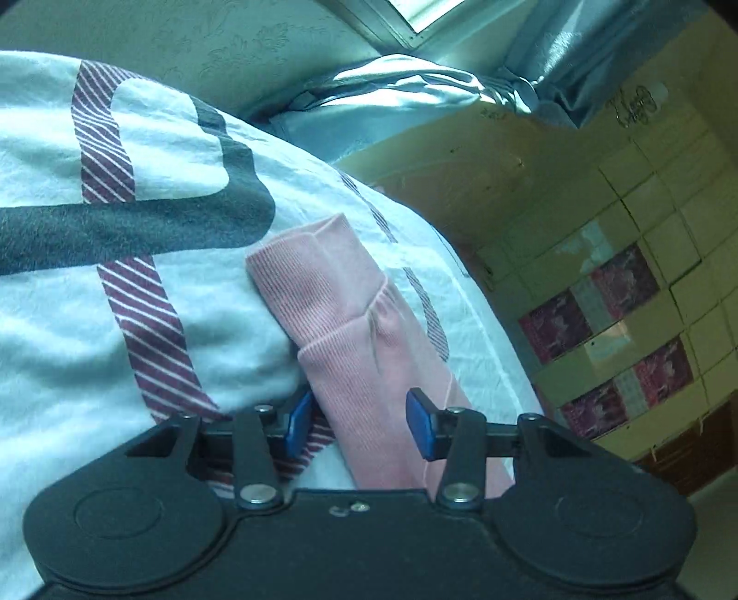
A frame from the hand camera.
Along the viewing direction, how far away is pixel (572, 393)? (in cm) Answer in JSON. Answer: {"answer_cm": 219.6}
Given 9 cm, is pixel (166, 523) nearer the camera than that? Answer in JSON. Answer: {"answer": true}
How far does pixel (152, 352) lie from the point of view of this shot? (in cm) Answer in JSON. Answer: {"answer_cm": 10.0}
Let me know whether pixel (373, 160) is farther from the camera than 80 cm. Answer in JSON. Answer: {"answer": false}
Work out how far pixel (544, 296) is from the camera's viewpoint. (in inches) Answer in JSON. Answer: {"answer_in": 88.4}
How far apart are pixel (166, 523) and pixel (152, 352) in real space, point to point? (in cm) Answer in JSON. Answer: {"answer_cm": 7.0}
